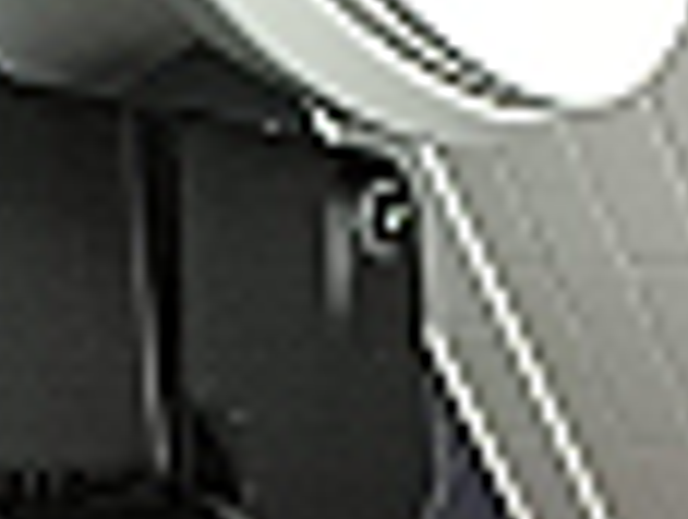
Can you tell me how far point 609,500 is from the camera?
52.33 inches

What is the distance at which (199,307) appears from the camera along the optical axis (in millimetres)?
686

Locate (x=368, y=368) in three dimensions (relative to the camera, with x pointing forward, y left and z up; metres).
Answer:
(0.791, -0.014, -0.077)

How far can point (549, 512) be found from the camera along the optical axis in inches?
56.01

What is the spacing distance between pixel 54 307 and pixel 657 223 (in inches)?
23.07

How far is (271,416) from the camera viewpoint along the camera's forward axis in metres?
0.721

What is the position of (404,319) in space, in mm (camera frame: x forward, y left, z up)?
(822, -40, -44)

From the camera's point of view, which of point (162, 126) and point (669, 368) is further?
point (669, 368)

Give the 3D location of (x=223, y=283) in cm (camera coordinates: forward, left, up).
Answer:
(70.2, 7.8, -1.6)

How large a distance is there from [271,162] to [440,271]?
0.510 meters

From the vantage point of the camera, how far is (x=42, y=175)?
660mm

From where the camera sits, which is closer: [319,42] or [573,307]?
[319,42]

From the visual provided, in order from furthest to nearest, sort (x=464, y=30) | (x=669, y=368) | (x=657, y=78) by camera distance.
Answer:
(x=669, y=368), (x=657, y=78), (x=464, y=30)

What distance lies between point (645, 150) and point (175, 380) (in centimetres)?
49.5

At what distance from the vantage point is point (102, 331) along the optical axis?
667 millimetres

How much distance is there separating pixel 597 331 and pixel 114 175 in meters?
0.619

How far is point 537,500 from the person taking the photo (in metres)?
1.408

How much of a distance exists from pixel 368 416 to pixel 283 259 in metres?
0.133

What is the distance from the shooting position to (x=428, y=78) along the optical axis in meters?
0.614

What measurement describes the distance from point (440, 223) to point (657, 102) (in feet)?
0.976

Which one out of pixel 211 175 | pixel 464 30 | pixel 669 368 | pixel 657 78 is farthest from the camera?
pixel 669 368

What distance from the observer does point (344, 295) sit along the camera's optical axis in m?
0.780

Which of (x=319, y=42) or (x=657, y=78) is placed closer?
(x=319, y=42)
